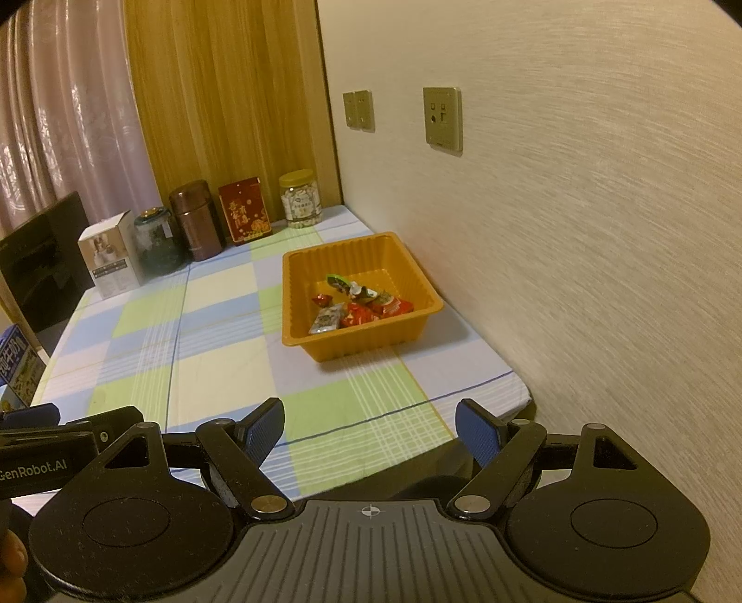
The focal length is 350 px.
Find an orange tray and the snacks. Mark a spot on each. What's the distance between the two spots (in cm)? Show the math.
Orange tray: at (297, 297), depth ~ 54.2 cm
Snacks: at (357, 305), depth ~ 54.0 cm
Difference across the image ~ 9.7 cm
Depth difference = 54.2 - 54.0 = 0.2 cm
Distance = sqrt(difference across the image**2 + depth difference**2) = sqrt(9.7**2 + 0.2**2) = 9.7 cm
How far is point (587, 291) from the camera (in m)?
0.273
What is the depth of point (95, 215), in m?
1.325
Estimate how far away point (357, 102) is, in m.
0.624
